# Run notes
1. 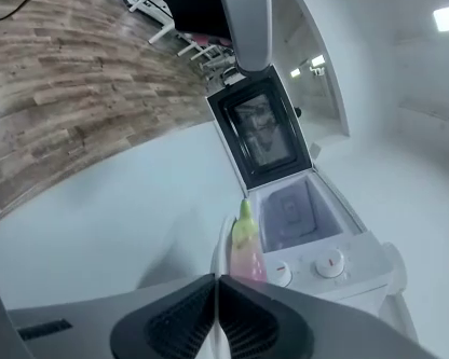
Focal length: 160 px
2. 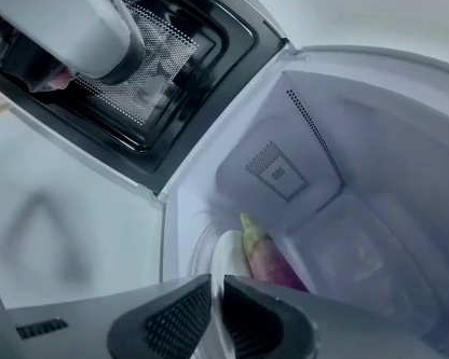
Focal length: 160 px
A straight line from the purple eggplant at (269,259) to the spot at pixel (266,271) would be 0.4 inches long.
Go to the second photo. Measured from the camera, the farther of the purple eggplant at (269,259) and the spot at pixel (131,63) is the purple eggplant at (269,259).
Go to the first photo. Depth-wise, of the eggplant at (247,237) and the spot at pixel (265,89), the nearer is the eggplant at (247,237).
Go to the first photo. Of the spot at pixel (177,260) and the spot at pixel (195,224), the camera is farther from the spot at pixel (195,224).
